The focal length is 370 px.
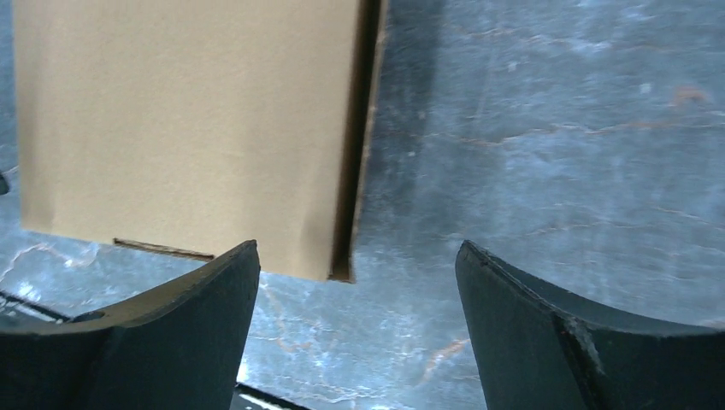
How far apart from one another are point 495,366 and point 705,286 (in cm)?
19.2

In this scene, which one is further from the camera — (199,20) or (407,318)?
(407,318)

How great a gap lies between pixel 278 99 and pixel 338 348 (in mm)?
170

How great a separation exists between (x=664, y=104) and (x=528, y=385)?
0.200 m

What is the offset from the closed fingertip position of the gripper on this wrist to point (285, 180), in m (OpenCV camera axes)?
(-0.035, -0.029, 0.027)

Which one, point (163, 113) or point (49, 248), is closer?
point (163, 113)

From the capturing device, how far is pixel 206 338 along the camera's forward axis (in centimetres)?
9.8

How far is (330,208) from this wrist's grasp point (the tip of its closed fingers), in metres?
0.033

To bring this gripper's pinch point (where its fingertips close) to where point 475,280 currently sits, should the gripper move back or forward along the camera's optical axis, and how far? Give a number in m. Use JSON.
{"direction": "back", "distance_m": 0.025}

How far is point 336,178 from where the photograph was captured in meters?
0.173

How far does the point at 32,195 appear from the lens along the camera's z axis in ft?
0.662

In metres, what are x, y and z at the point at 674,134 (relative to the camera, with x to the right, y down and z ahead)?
(0.175, -0.040, 0.204)

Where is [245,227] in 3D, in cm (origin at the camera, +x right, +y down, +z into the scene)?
(-5.7, 1.1, 18.3)

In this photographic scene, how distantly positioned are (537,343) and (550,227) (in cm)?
15.9

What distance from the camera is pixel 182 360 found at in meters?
0.085

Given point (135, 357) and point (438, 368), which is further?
point (438, 368)

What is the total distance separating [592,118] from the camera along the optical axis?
209 mm

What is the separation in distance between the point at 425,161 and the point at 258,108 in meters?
0.104

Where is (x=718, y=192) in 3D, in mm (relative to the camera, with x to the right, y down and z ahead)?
(199, -8, 205)

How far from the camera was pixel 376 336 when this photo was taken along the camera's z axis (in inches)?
9.75

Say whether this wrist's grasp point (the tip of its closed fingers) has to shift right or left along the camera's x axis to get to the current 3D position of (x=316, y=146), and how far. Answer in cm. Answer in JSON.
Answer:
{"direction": "left", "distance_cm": 1.9}

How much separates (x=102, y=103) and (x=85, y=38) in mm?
33

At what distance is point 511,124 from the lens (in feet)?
0.709

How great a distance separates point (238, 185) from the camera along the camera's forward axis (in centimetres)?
18.1

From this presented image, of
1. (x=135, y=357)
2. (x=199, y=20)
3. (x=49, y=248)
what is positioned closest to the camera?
(x=135, y=357)

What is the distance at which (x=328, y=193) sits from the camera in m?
0.175

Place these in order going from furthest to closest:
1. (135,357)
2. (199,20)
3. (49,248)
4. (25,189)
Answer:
(49,248), (25,189), (199,20), (135,357)
